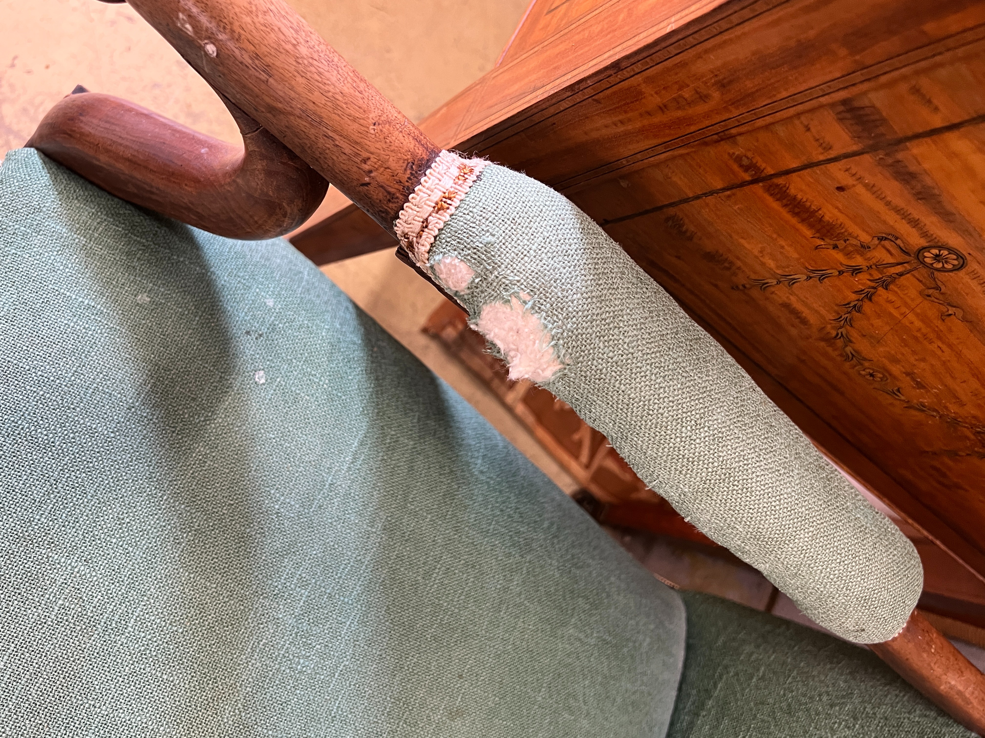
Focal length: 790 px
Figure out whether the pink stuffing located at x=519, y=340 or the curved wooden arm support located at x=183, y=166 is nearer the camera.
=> Going with the pink stuffing.
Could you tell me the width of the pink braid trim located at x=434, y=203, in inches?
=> Best guess: 0.6 inches.
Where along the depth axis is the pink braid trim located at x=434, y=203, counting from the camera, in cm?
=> 27.1 centimeters or so.
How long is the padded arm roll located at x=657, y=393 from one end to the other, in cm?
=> 23.8 centimeters end to end.
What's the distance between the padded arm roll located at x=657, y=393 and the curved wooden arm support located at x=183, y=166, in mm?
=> Close to 212 millimeters.
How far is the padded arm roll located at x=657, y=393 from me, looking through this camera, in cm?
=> About 28.4 centimeters from the camera.
